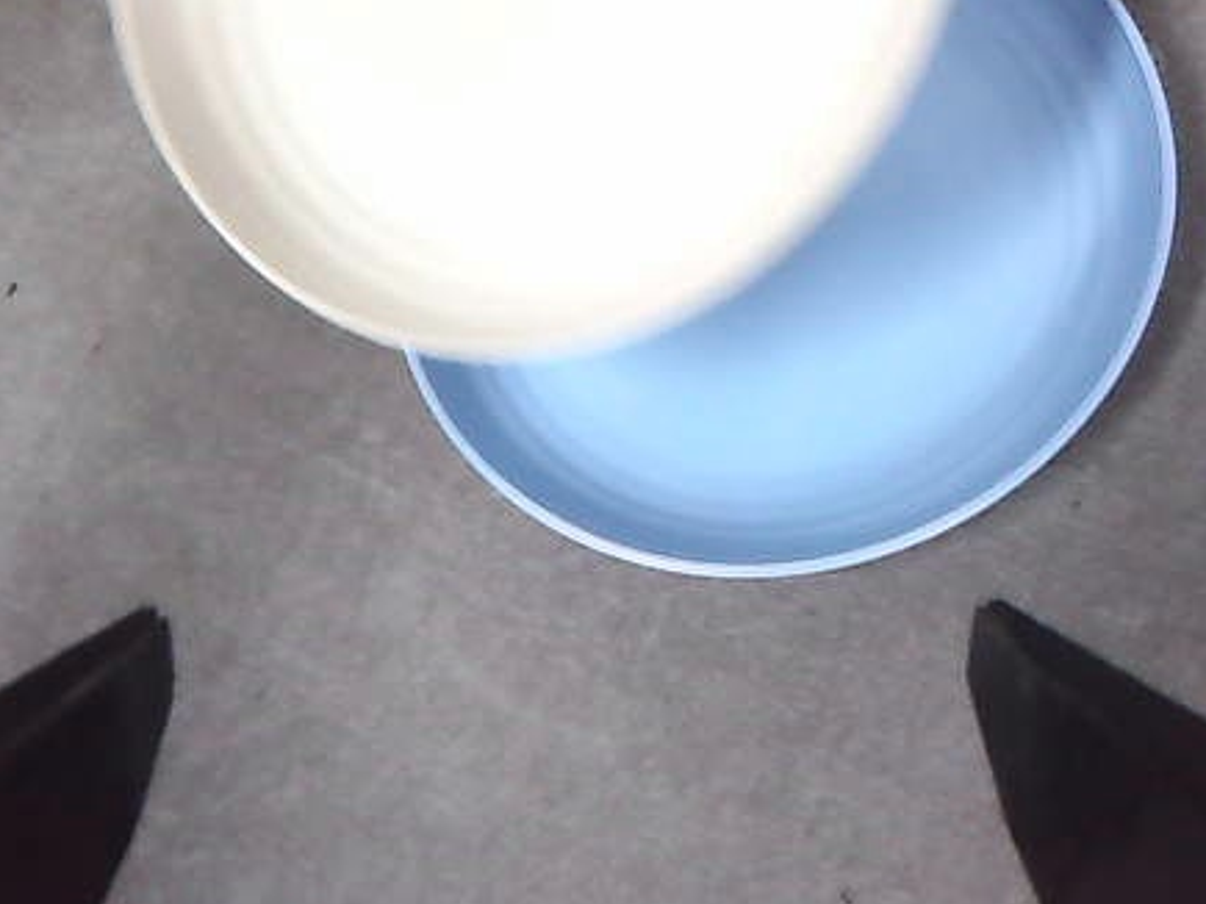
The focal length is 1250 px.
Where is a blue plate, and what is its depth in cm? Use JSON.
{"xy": [910, 336], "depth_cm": 31.7}
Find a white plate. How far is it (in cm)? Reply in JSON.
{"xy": [536, 4], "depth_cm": 27.6}
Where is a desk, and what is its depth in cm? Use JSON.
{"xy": [578, 794], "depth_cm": 31.0}
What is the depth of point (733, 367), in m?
0.329
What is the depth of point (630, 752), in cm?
31.0
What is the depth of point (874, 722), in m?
0.296
